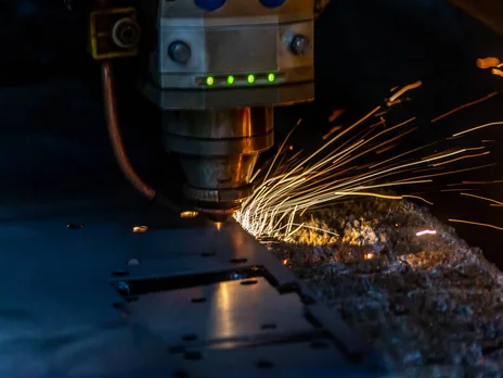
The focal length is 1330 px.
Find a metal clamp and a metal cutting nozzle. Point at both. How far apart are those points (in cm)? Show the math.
Metal clamp: pixel (114, 33), depth ≈ 83.7 cm
Metal cutting nozzle: pixel (219, 153), depth ≈ 83.6 cm
Gap in the image plane ≈ 10.1 cm
Depth gap = 83.7 - 83.6 = 0.1 cm
Straight-line distance = sqrt(gap in the image plane^2 + depth gap^2) = sqrt(10.1^2 + 0.1^2) = 10.1 cm
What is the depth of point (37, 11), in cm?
96.9
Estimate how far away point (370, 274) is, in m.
0.807
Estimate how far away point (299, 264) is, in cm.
83.1
